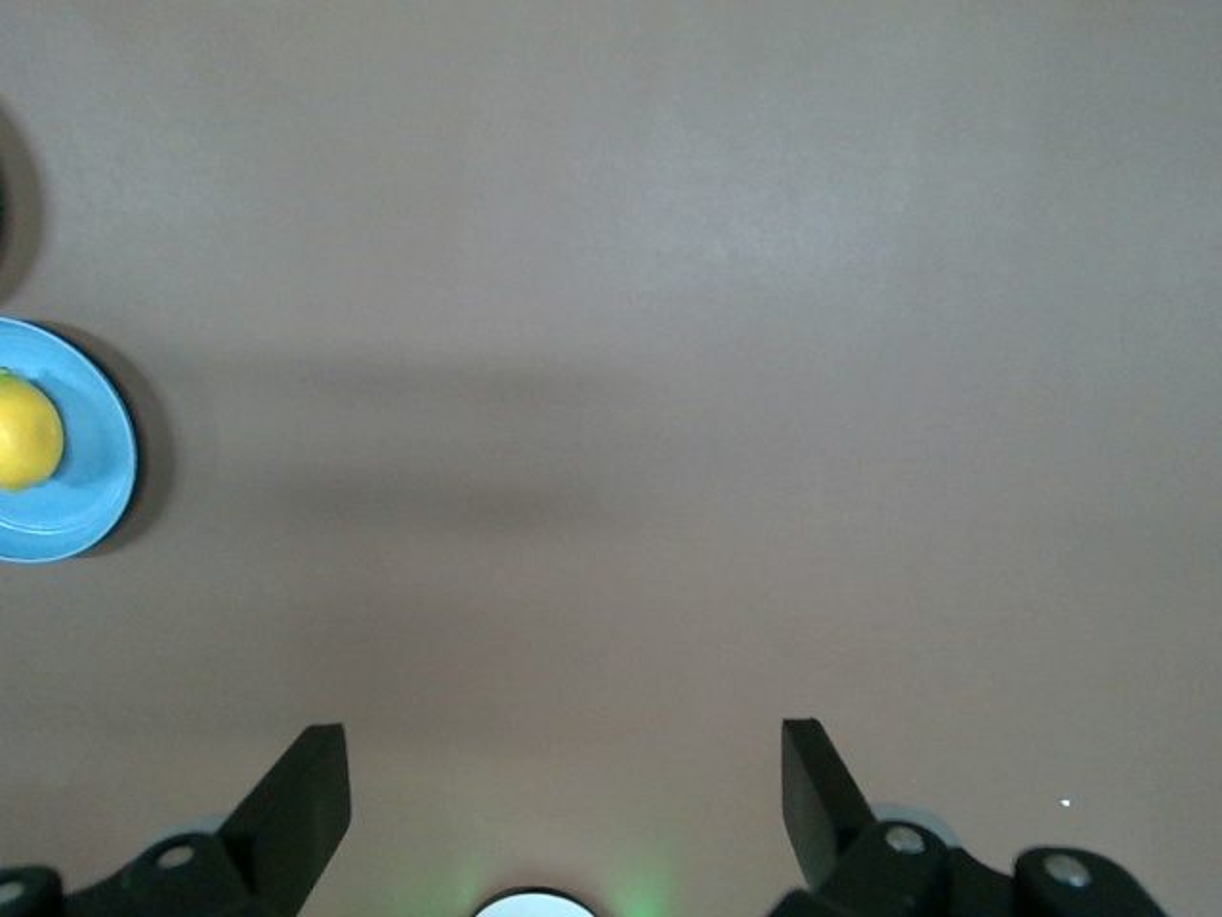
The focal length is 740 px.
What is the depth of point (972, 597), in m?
0.605
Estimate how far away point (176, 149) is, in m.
0.540
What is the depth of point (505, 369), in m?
0.575
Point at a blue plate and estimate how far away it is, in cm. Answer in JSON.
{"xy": [65, 514], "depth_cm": 60.6}
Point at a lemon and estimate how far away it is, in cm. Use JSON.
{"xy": [31, 428], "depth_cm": 54.8}
